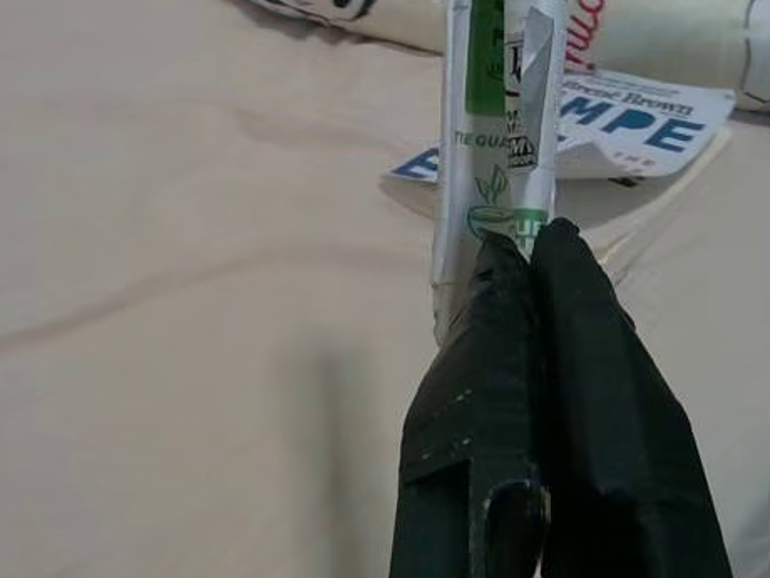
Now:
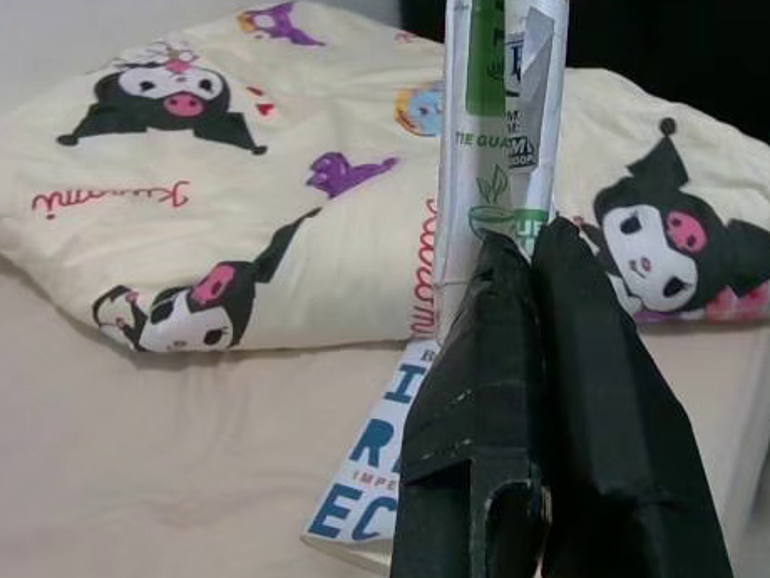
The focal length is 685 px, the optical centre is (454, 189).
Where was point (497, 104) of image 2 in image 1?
moved
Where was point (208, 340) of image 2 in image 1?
[337, 0]
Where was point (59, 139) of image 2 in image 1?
out of view
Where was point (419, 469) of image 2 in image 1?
on the gripper
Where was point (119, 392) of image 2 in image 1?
[235, 37]
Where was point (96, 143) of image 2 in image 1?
out of view
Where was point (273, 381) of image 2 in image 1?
[392, 67]
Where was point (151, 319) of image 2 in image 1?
out of view
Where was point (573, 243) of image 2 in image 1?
on the gripper
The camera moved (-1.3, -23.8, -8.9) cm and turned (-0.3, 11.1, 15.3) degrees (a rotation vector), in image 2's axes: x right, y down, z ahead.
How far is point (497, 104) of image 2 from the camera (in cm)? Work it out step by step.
In image 1: it moved, so can't triangulate
Estimated depth: about 13.0 cm
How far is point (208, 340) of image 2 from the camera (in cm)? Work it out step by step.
In image 1: (337, 0)
Lens distortion: small
Without the rotation = (337, 0) rotated by (0.3, -11.1, -15.3) degrees = (145, 43)
Shift in y = 43 - 340 = -297 px
Pixels from centre = 43 - 189 = -146 px
Depth = (focal length * move down - pixels from centre * move ahead) / shift = (685 * (-23.8) - (-146) * (-8.9)) / (-297) = (-16303 - 1299.4) / (-297) = -17602.4 / (-297) = 59.3 cm
